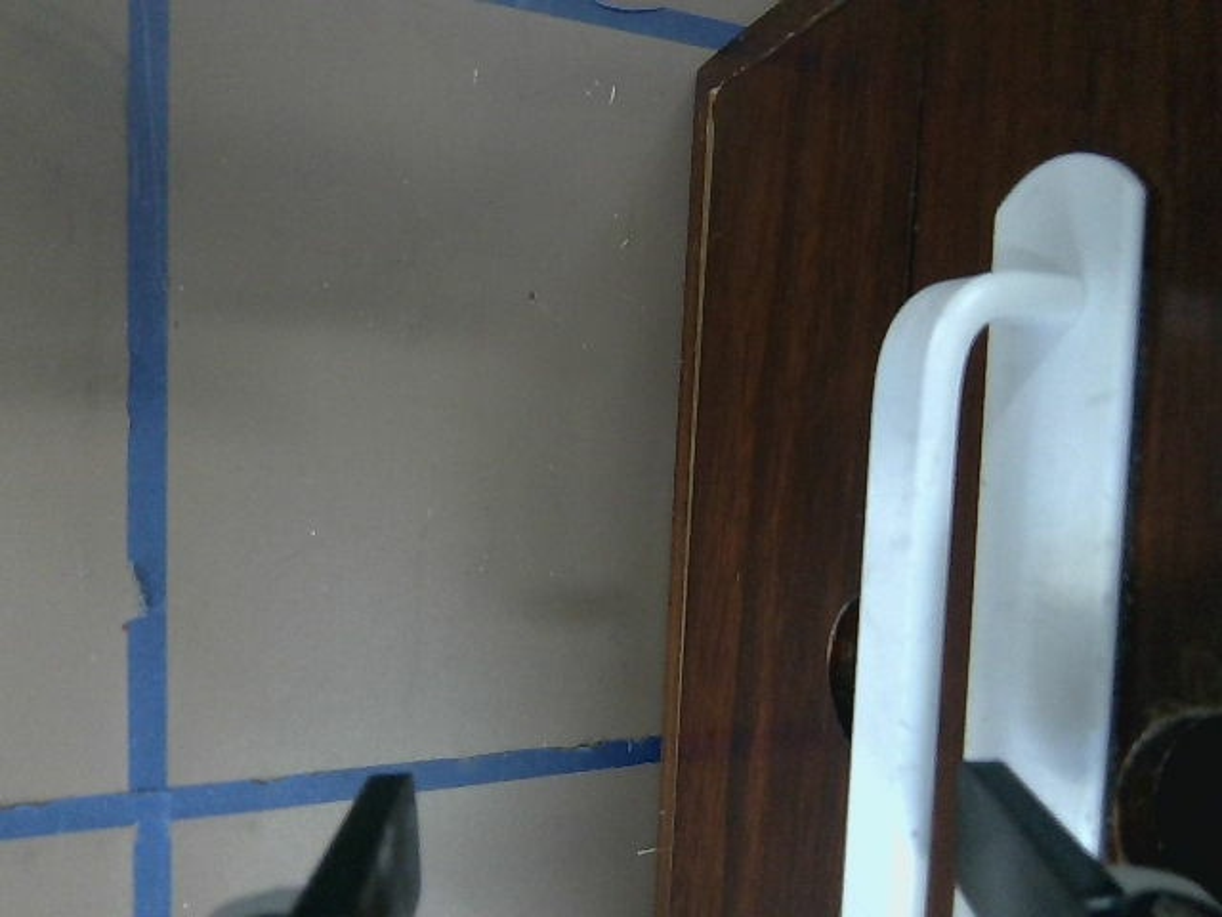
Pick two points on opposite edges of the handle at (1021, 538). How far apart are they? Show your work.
Real span ≈ 3.9 cm
Edges: (864, 529), (1120, 545)
Span in the image = √((1120 - 864)² + (545 - 529)²) = 256 px
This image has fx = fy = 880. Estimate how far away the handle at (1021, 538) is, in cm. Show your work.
Depth = focal length · real span / span in the image = 880 · 3.9 / 256 = 13.4 cm
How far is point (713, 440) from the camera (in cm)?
27.6
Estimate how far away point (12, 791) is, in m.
0.237
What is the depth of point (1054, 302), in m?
0.140
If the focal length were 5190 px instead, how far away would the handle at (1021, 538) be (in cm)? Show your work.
Depth = focal length · real span / span in the image = 5190 · 3.9 / 256 = 79.1 cm
